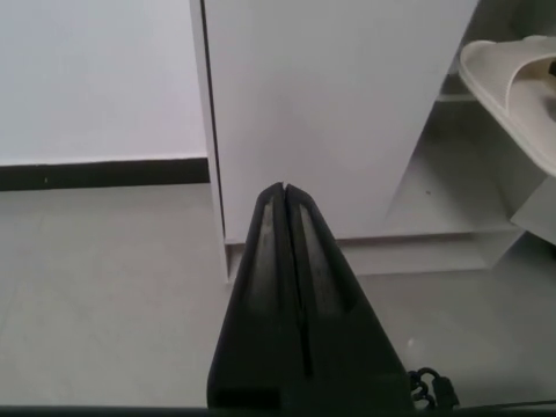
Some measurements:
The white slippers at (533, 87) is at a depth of thirty-six centimetres.
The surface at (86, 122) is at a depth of sixty-one centimetres.
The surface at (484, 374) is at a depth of fifty-six centimetres.
